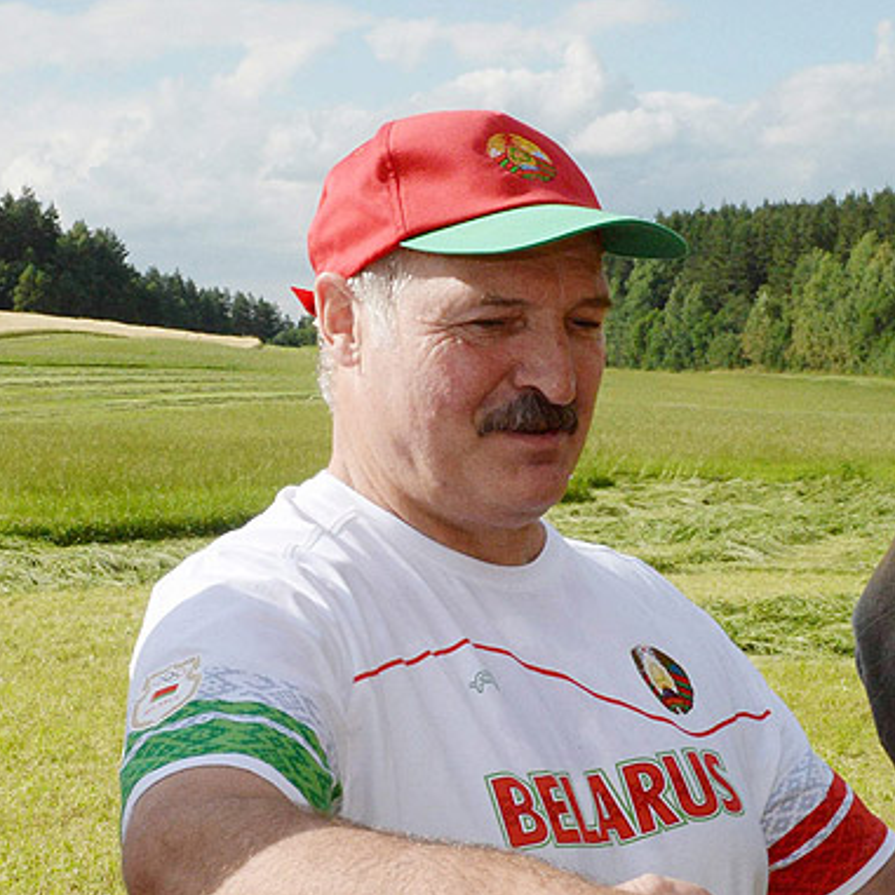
Can you estimate how far the red baseball cap seen at column 466, row 198 is from point column 485, row 635 (meters)? 0.30 m
Compute the depth of the red baseball cap seen at column 466, row 198 in camera coordinates. Measure in meters. 1.54 m
Distance, point column 365, row 658 to point column 513, row 402 (meters)? 0.21 m
In this photo, does point column 513, row 402 lie less than 1.1 m from the point the shot was taken from? Write 1 for yes and 0 for no. 0
